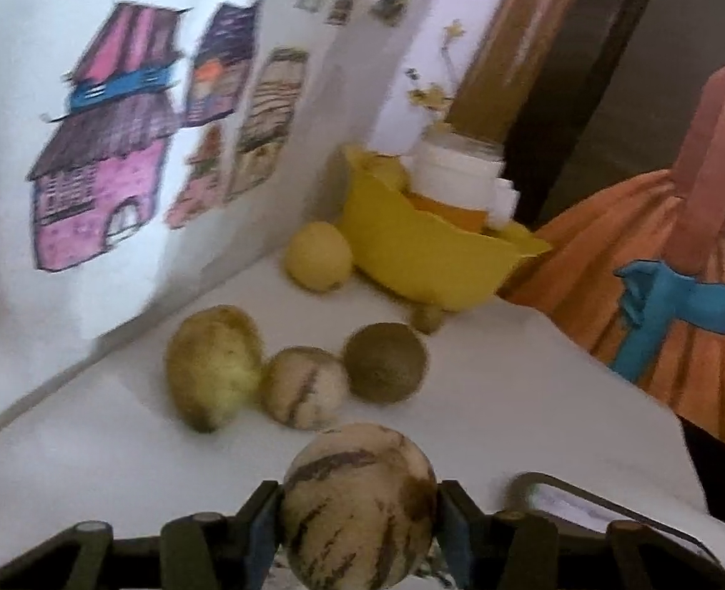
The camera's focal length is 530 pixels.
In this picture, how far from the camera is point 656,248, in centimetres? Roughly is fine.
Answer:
Maybe 76 cm.
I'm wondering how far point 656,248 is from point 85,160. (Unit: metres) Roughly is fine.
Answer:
That's roughly 0.81 m.
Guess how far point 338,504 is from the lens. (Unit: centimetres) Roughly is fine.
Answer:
13 cm or so.
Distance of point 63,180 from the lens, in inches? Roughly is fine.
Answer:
7 in from the camera.
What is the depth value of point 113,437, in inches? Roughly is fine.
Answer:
Point 113,437 sits about 9 in away.
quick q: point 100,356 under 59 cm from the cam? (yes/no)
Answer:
Yes.
